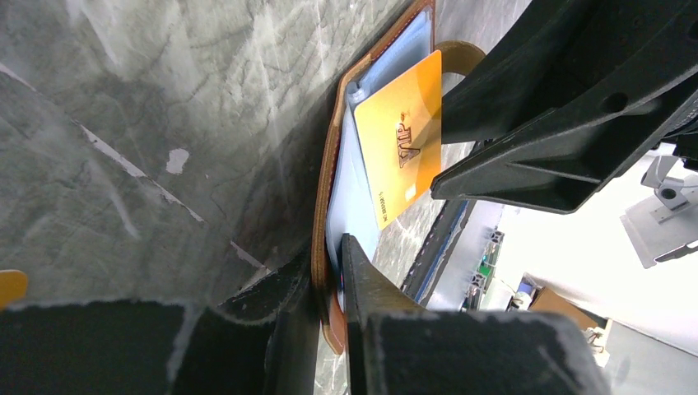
How much does the wrist need to advance for the fingertips to be even with the card at pixel [398, 114] (inches)? Answer in a sentence. Along the gripper's pointing direction, the card at pixel [398, 114] lies ahead of the fingertips by 2.1 in.
sideways move needed to align with the card at pixel [398, 114] (inches)? Answer in a sentence. To be in line with the card at pixel [398, 114], the fingertips should slide 1.1 in to the right.
